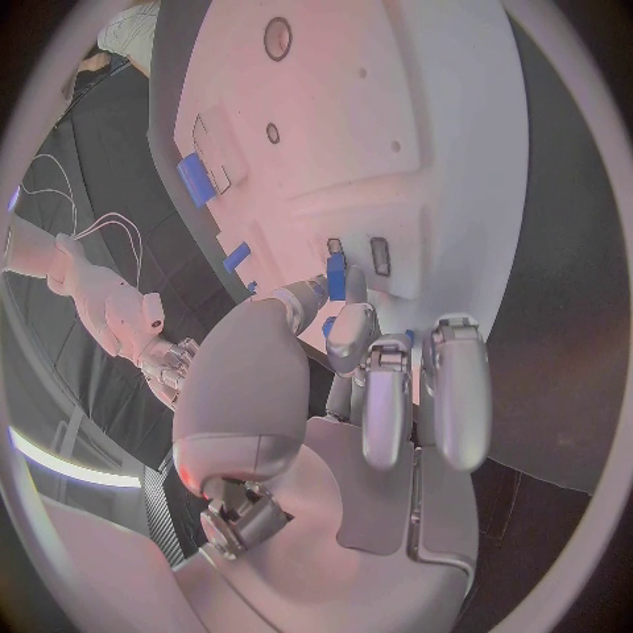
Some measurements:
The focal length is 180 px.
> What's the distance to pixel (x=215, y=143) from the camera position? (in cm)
11.6 cm.
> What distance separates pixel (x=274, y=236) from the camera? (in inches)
7.2 in.
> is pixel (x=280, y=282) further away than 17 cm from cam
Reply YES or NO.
YES.
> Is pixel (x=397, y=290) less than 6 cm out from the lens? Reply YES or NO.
NO.
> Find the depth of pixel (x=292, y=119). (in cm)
8.1 cm.
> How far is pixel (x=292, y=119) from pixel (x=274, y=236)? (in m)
0.108 m.
